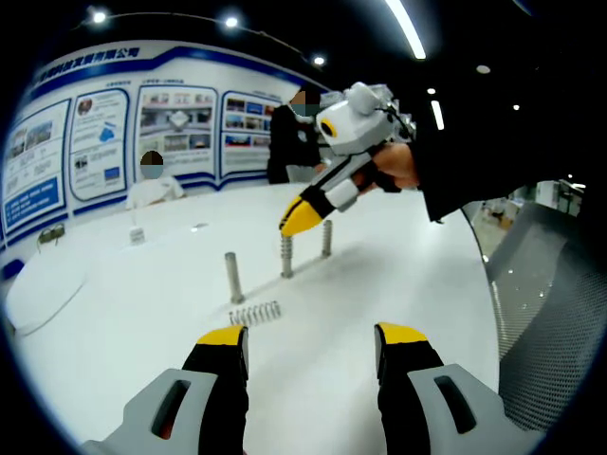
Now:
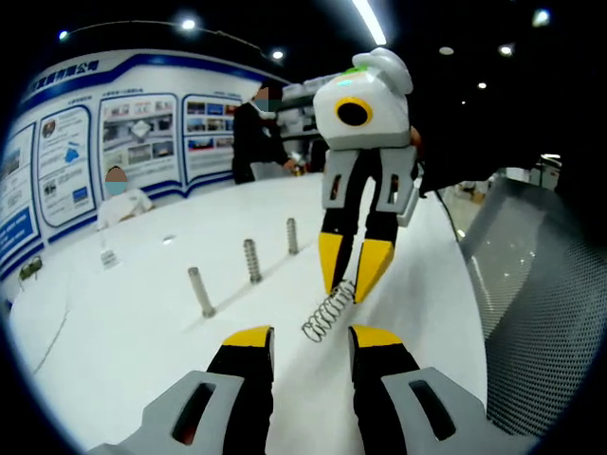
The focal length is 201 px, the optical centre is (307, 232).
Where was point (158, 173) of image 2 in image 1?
[193, 164]
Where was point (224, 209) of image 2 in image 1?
[257, 206]
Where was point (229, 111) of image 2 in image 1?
[268, 111]
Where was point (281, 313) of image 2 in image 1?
[310, 309]
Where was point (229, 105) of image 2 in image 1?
[268, 106]
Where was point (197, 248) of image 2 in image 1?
[229, 239]
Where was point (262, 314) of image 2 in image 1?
[291, 307]
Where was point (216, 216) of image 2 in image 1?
[250, 211]
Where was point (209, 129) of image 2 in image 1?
[247, 127]
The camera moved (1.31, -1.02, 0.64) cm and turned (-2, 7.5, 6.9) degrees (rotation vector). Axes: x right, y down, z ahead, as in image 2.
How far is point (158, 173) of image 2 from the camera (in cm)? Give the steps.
Same point in image 1: (193, 164)
Lens distortion: too large to triangulate
Depth by eye ≈ 163.5 cm
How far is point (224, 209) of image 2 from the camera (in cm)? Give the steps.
Same point in image 1: (257, 206)
Lens distortion: small
With the camera's turn undone = (257, 206) rotated by (2, -7.5, -6.9) degrees = (224, 206)
Shift in y = 206 − 209 = -3 px, too small to triangulate
Depth by eye ≈ 63.6 cm
